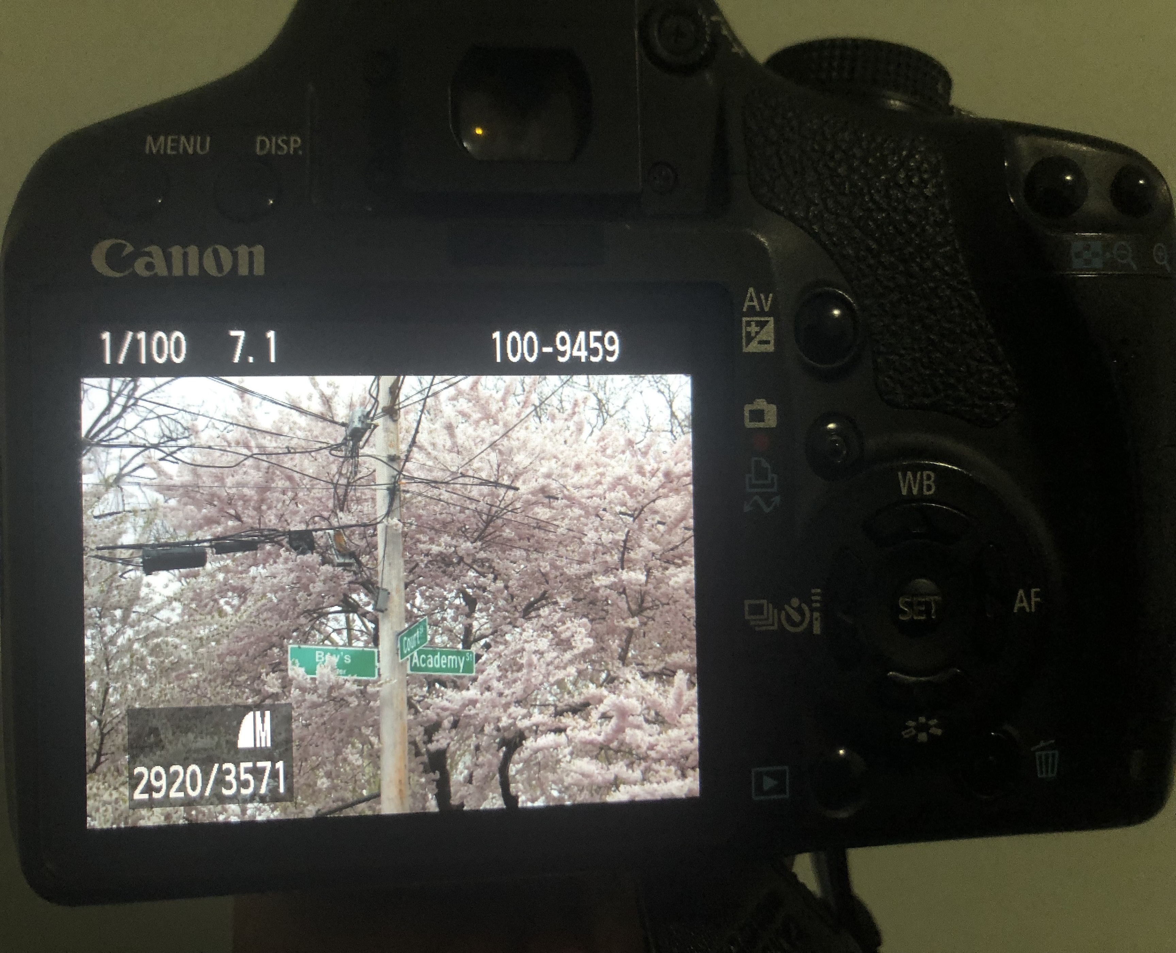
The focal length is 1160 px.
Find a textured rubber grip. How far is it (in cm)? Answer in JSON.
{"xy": [884, 251], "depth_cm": 11.6}
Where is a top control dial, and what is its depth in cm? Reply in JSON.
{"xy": [868, 71], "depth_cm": 12.2}
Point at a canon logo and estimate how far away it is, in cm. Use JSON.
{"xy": [174, 260], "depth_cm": 11.1}
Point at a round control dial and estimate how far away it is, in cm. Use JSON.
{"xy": [920, 606], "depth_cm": 11.4}
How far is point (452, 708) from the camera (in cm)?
11.1
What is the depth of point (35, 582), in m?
0.109
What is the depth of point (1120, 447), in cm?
11.5
